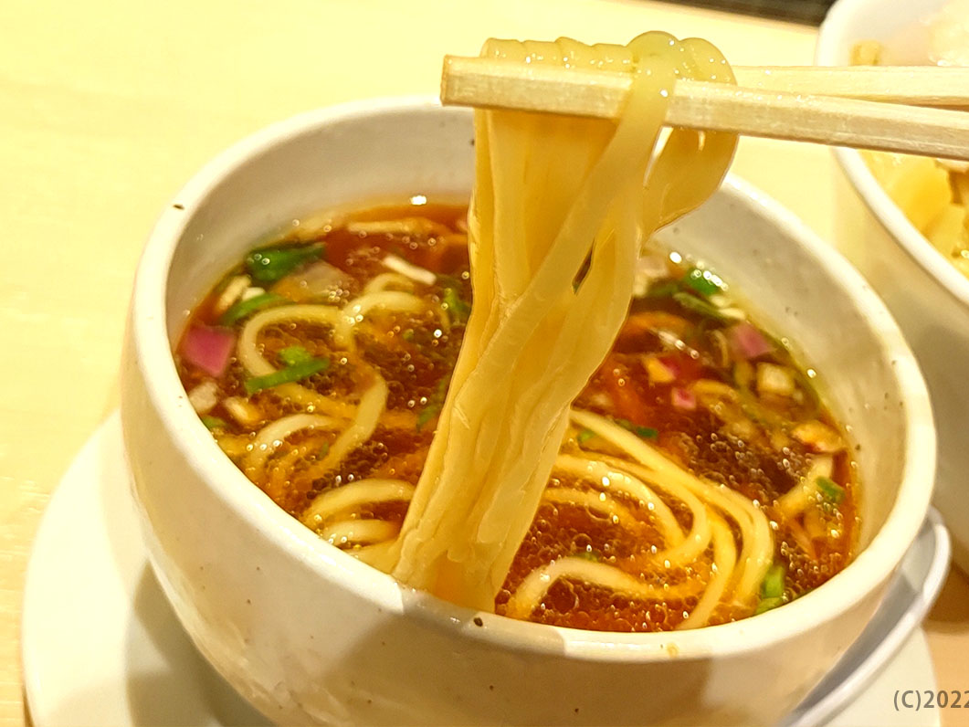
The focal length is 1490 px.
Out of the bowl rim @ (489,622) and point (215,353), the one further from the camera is point (215,353).
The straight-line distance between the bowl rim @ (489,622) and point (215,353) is 103 millimeters.
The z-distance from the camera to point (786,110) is 217 millimeters.
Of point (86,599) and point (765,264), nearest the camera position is point (86,599).
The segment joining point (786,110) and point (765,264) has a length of 116 millimeters.
